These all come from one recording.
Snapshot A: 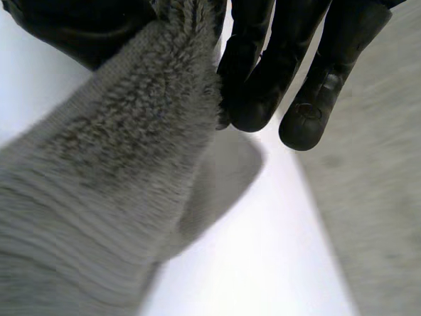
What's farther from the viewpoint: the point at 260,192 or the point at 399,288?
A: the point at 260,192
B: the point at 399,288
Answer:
B
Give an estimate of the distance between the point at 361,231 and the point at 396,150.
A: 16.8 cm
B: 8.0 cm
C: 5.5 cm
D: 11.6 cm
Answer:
A
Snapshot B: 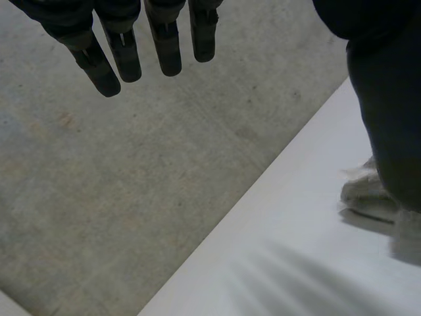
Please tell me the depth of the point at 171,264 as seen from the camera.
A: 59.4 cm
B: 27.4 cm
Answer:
A
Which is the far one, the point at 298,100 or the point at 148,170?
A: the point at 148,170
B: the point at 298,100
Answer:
B
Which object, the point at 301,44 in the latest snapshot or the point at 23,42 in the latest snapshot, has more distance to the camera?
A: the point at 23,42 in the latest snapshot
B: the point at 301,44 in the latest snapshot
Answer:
B
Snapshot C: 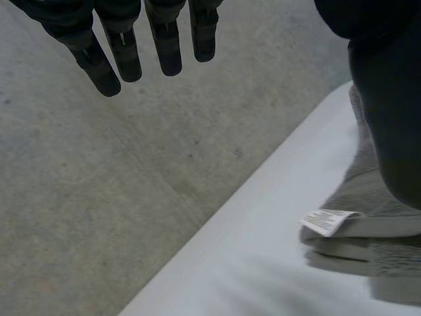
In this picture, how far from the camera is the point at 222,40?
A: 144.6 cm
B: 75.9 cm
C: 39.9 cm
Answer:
B
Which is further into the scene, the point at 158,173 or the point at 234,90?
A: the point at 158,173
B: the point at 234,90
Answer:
B
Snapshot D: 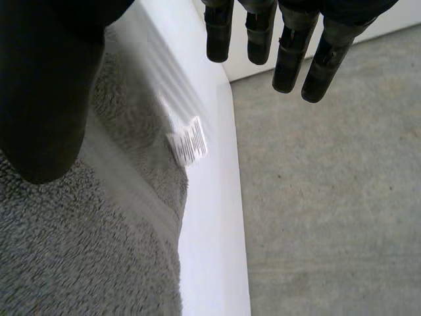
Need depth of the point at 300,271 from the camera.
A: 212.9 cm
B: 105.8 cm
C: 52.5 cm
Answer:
C
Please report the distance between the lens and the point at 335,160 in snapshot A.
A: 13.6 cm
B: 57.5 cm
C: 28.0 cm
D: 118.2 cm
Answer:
B
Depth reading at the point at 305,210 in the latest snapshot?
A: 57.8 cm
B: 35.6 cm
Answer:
A
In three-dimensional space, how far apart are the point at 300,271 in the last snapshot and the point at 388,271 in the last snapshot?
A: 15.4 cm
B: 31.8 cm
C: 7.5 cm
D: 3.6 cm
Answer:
A
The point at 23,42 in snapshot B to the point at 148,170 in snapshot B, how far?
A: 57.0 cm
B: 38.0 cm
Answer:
B
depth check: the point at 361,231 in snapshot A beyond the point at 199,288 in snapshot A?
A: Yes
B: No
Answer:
A
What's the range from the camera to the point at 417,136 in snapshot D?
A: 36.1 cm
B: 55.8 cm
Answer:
B
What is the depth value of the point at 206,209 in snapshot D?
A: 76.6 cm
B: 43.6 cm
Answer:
B
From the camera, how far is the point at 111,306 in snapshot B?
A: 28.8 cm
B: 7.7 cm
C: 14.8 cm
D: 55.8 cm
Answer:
D
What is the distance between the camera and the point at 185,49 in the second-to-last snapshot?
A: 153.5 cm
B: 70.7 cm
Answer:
B
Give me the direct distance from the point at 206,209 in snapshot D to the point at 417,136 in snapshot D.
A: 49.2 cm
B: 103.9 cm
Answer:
A
